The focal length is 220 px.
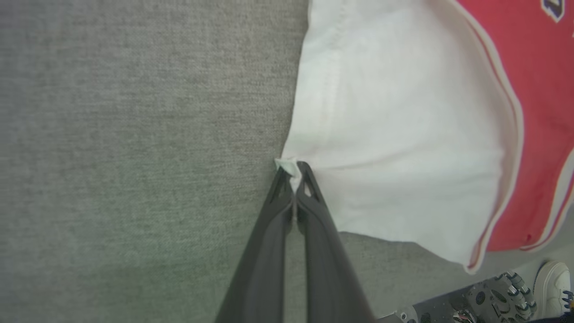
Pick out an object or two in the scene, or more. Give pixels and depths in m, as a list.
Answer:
- white sleeve (403, 148): 0.109 m

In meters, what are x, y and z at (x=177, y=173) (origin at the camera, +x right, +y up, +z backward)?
(-0.044, -0.008, -0.089)

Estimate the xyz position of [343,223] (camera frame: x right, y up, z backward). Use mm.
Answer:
(29, -35, -110)

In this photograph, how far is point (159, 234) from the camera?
0.091 meters

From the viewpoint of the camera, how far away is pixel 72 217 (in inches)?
3.23

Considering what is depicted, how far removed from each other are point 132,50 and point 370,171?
0.112 meters

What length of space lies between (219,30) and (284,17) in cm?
2.7

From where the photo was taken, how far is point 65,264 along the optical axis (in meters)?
0.084

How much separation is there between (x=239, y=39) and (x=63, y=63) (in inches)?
2.54

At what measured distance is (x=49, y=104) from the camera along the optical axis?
0.075m

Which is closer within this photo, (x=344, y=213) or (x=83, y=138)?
(x=83, y=138)

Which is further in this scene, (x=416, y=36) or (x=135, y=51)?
(x=416, y=36)

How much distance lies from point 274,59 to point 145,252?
0.321 feet

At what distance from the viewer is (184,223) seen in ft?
0.302

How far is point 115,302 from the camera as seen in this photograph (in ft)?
0.299

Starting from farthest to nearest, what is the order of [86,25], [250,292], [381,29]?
[381,29] → [86,25] → [250,292]

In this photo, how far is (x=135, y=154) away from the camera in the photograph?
0.084 metres

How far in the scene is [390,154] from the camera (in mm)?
108
